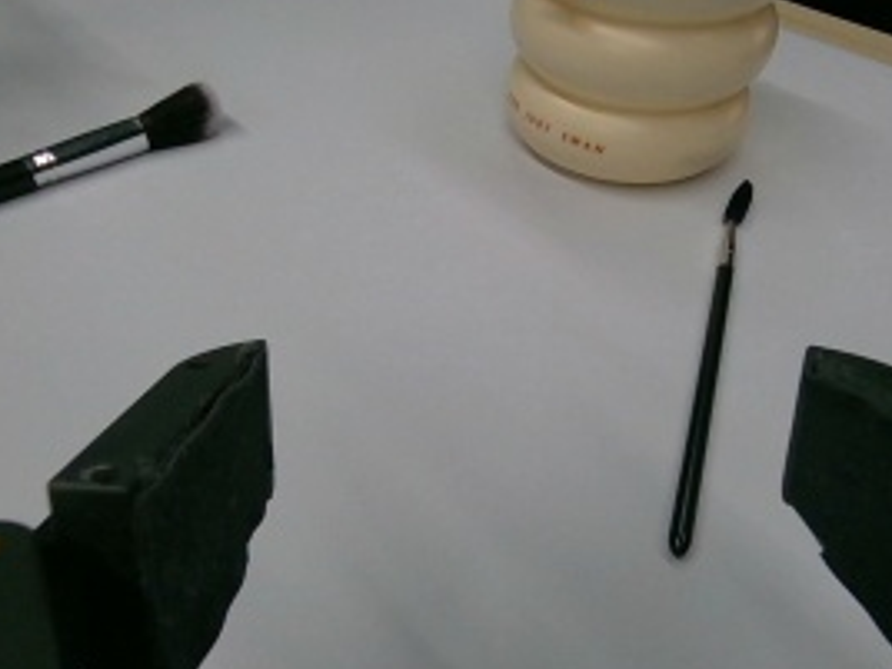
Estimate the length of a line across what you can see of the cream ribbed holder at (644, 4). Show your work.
Actual span ≈ 8.9 cm
Opposite edges: (520, 56), (767, 56)
Span in pixels = 767 − 520 = 247 px
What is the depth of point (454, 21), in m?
0.400
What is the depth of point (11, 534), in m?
0.064
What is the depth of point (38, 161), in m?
0.282
